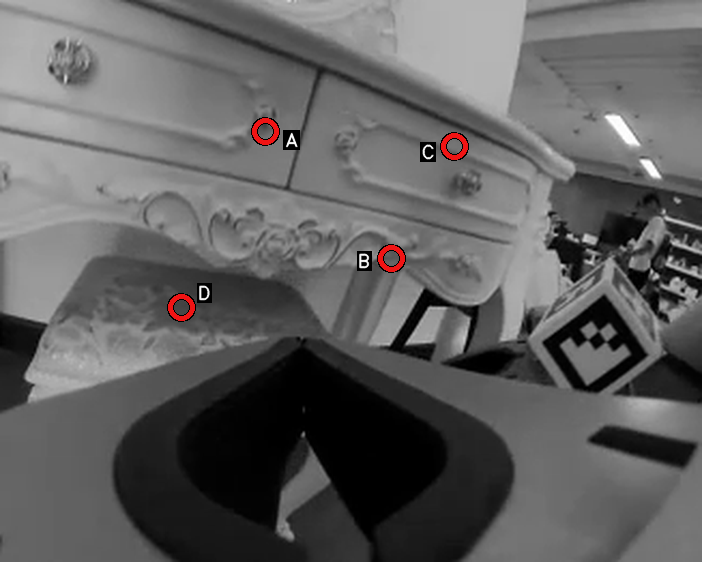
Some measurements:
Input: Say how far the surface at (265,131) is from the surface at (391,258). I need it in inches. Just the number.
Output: 7.9
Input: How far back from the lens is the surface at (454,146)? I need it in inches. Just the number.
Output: 13.5
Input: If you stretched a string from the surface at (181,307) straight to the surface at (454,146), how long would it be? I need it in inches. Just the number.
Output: 14.5
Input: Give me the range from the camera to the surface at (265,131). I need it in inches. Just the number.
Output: 9.8
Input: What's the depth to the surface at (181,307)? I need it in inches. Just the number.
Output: 14.2
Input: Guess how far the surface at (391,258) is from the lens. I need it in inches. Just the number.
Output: 14.8
